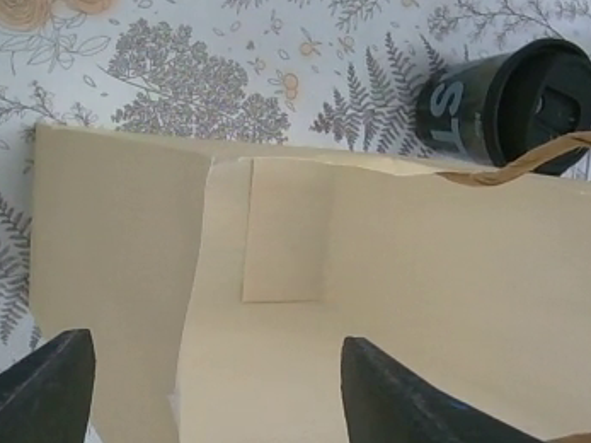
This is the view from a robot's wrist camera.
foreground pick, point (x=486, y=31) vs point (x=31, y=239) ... point (x=31, y=239)
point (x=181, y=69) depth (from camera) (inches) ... 16.3
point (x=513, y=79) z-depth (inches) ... 16.8
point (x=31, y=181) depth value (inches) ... 14.9
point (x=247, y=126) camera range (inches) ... 17.5
